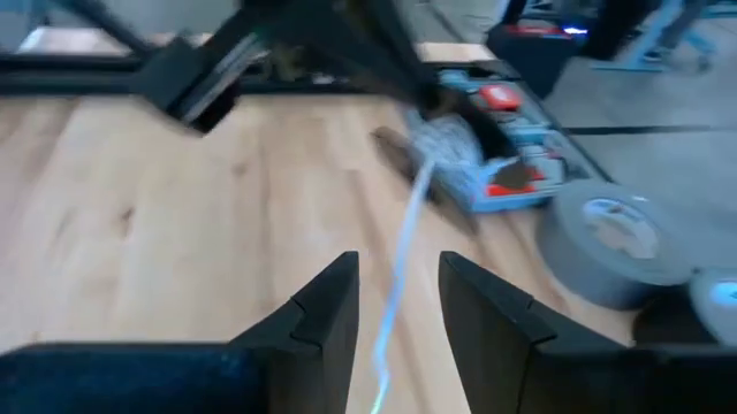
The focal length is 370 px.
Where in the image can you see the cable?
[403, 247]

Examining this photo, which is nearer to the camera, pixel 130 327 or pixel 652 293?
pixel 130 327

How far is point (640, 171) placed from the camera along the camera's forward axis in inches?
79.68

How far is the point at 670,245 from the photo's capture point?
36.3cm

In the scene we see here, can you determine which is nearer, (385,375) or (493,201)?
(385,375)

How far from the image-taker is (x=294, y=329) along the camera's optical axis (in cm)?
6.0

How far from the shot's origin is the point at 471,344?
0.08m

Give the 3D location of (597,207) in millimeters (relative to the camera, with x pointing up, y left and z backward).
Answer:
(-3, -254, -405)

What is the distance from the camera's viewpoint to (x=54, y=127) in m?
0.43

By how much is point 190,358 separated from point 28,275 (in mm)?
382

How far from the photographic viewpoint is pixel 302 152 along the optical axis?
1.500 ft

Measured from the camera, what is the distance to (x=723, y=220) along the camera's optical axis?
6.008 feet

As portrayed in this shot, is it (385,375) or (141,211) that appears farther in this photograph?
(141,211)

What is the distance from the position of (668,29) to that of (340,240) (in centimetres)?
372.6

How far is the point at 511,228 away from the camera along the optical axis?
42.0 centimetres

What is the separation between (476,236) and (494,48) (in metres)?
2.04

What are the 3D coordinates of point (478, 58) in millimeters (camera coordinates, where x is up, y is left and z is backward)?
(280, -212, -701)

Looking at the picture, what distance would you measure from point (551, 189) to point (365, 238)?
23.4 cm
